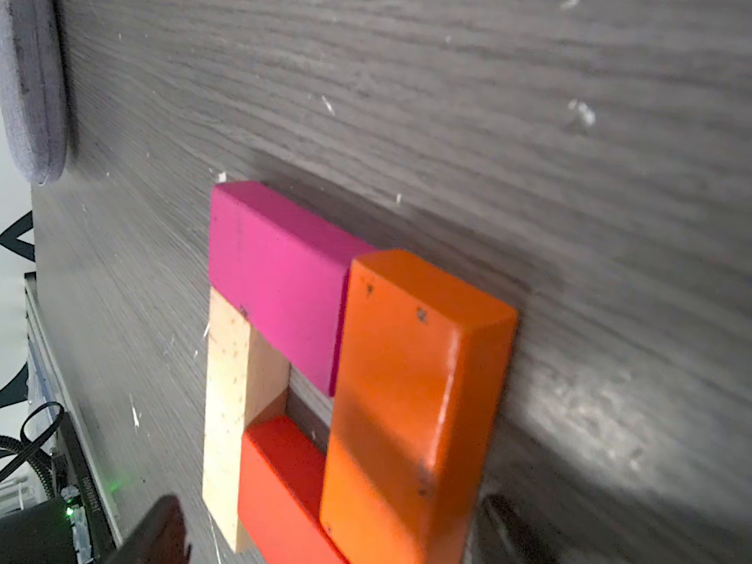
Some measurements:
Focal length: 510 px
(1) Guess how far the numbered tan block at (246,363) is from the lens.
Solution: Approximately 5.5 in.
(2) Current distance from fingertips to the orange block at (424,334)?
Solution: Approximately 1.5 in.
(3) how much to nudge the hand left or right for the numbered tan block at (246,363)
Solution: 1.0 in to the left.
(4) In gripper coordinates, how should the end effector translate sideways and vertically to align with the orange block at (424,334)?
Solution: 0.5 in to the right and 1.4 in up.
